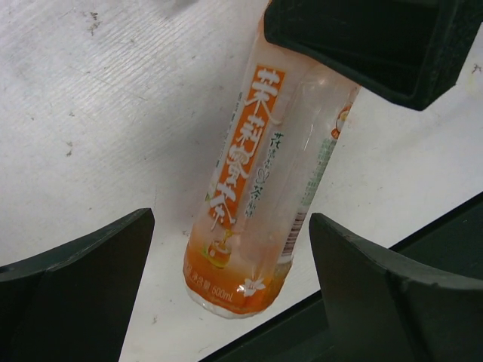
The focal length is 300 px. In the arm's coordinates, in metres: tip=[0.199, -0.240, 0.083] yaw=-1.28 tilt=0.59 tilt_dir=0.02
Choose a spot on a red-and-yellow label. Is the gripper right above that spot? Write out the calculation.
Red-and-yellow label: pixel (267, 81)
Spot straight below the gripper: (229, 218)
Offset right in the picture ≈ 0.019 m
Offset up in the picture ≈ 0.065 m
Picture right, in the arm's axes = (cos(yaw), sin(yaw)) = (cos(-1.28), sin(-1.28)) = (0.287, -0.958)
Picture up, in the arm's axes = (-sin(yaw), cos(yaw)) = (0.958, 0.287)
Move = offset right * picture right + offset up * picture up = 0.019 * (0.287, -0.958) + 0.065 * (0.958, 0.287) = (0.068, 0.000) m
Goal = tip + move = (0.199, -0.240) + (0.068, 0.000) = (0.267, -0.240) m
Length of the move = sqrt(0.068^2 + 0.000^2) = 0.068 m
Lined up (within 0.02 m)? 0.068 >= 0.02, so no
